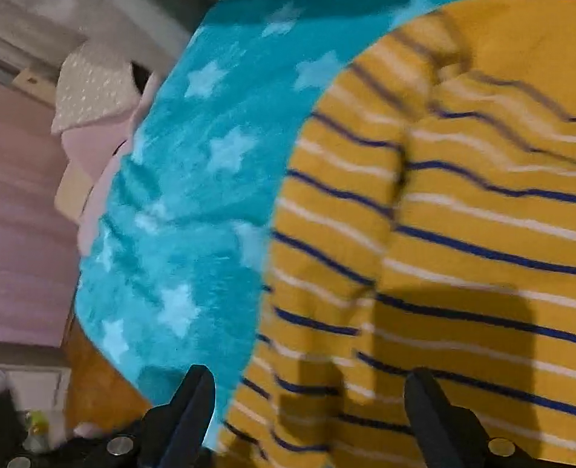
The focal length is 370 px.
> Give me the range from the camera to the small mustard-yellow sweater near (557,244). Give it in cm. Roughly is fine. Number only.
16
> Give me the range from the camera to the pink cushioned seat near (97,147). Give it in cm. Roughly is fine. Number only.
105
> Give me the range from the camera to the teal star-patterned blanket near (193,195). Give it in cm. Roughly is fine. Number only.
36
